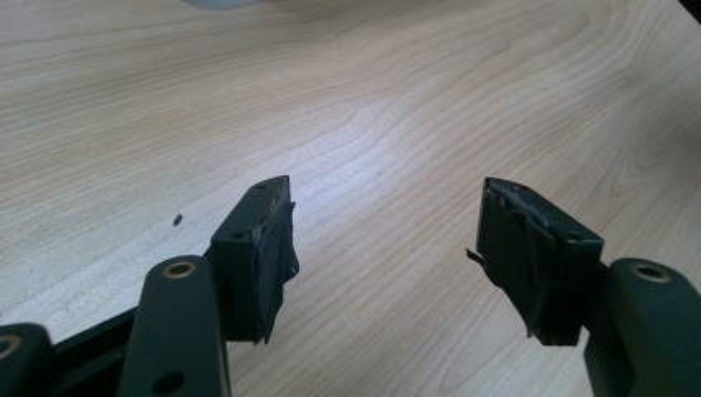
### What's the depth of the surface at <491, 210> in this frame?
9.4 centimeters

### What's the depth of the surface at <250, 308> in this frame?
7.3 centimeters

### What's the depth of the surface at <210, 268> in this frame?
7.0 centimeters

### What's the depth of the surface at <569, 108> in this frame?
26.6 centimeters

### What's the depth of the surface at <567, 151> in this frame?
24.5 centimeters

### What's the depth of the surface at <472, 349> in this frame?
16.5 centimeters

